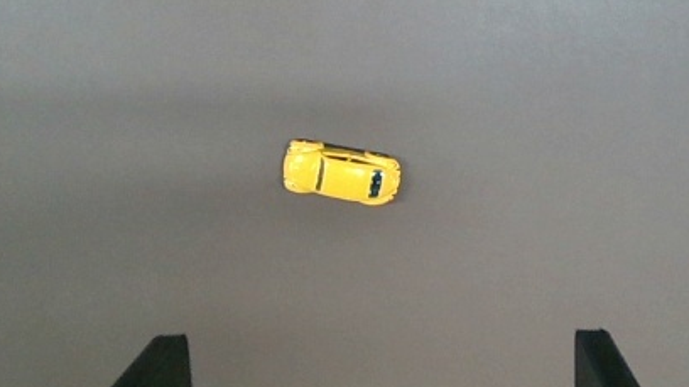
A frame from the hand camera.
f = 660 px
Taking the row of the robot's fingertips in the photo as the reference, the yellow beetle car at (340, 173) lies above it.
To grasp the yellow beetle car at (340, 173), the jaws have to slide left.
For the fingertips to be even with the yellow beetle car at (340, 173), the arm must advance 0.41 m.
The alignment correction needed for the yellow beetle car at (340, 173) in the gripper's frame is 0.06 m to the left and 0.05 m down.
